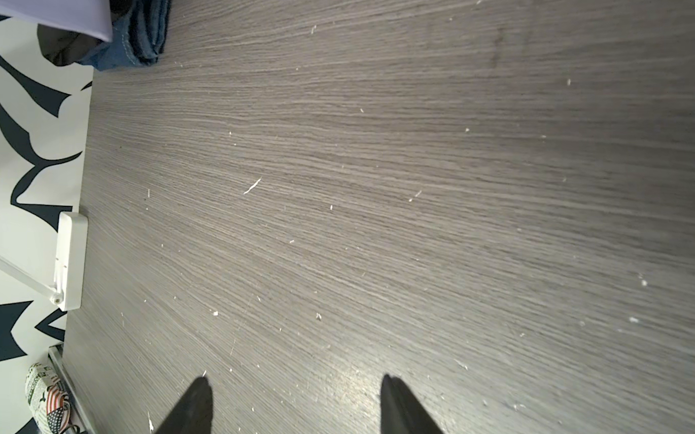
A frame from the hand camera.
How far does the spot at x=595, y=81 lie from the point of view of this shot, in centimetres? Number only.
16
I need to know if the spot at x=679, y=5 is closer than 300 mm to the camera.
Yes
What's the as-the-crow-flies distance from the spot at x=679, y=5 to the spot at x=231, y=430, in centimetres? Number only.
37
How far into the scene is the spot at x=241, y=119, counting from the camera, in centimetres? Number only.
30
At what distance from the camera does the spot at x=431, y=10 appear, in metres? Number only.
0.20
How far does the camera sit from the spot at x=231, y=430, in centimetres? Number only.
30
